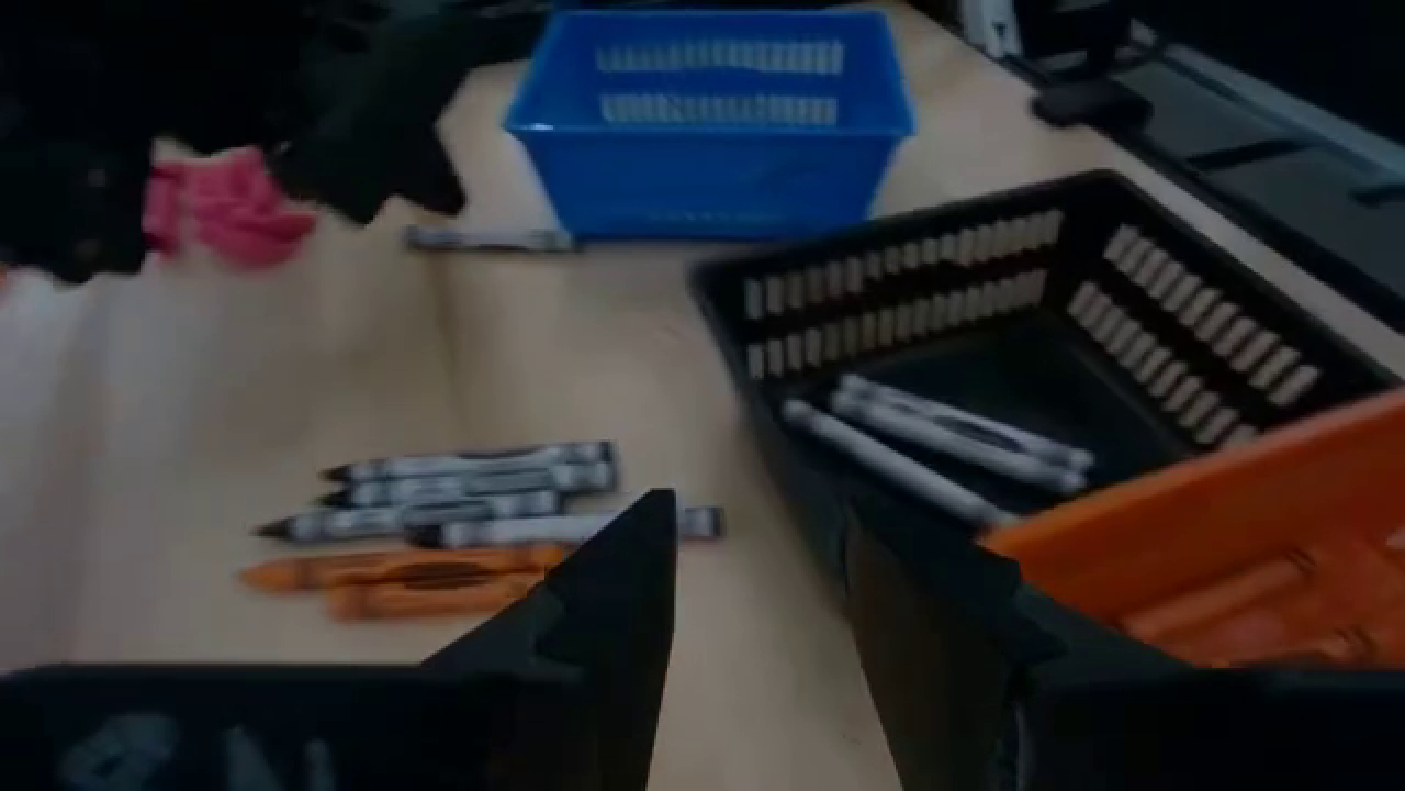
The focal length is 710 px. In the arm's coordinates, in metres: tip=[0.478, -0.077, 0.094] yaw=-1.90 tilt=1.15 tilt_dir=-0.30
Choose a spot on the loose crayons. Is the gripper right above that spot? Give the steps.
Loose crayons: at (451, 532)
Where the gripper would land: (771, 748)
Error right in the picture ≈ -0.090 m
Error up in the picture ≈ 0.056 m
Picture right, in the arm's axes = (cos(yaw), sin(yaw)) = (cos(-1.90), sin(-1.90)) = (-0.323, -0.946)
Picture up, in the arm's axes = (-sin(yaw), cos(yaw)) = (0.946, -0.323)
Move = error right × picture right + error up × picture up = -0.090 × (-0.323, -0.946) + 0.056 × (0.946, -0.323) = (0.082, 0.067) m
Target = tip + move = (0.478, -0.077) + (0.082, 0.067) = (0.560, -0.010) m
Distance to move = √(0.082² + 0.067²) = 0.106 m
Lined up (within 0.02 m)? 0.106 ≥ 0.02, so no
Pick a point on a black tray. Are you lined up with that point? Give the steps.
Black tray: at (1054, 354)
Where the gripper would land: (771, 748)
Error right in the picture ≈ 0.109 m
Error up in the picture ≈ 0.129 m
Picture right, in the arm's axes = (cos(yaw), sin(yaw)) = (cos(-1.90), sin(-1.90)) = (-0.323, -0.946)
Picture up, in the arm's axes = (-sin(yaw), cos(yaw)) = (0.946, -0.323)
Move = error right × picture right + error up × picture up = 0.109 × (-0.323, -0.946) + 0.129 × (0.946, -0.323) = (0.087, -0.145) m
Target = tip + move = (0.478, -0.077) + (0.087, -0.145) = (0.565, -0.222) m
Distance to move = √(0.087² + (-0.145)²) = 0.169 m
Lined up (within 0.02 m)? 0.169 ≥ 0.02, so no
